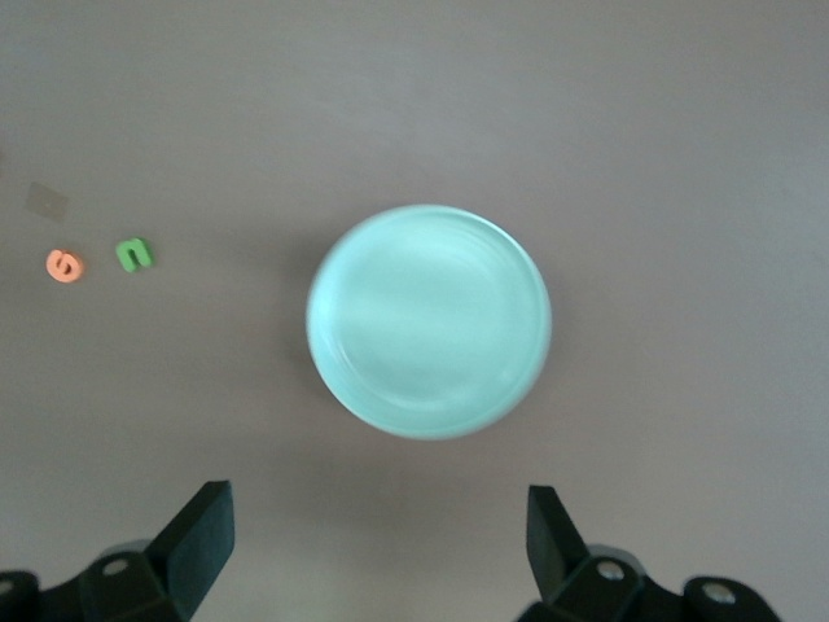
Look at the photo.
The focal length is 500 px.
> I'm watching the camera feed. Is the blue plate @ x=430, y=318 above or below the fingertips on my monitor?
Above.
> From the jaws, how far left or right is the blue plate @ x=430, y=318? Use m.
Right 0.025 meters.
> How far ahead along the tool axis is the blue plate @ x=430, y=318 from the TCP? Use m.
About 0.275 meters.
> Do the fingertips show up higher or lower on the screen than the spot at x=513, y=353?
Lower.
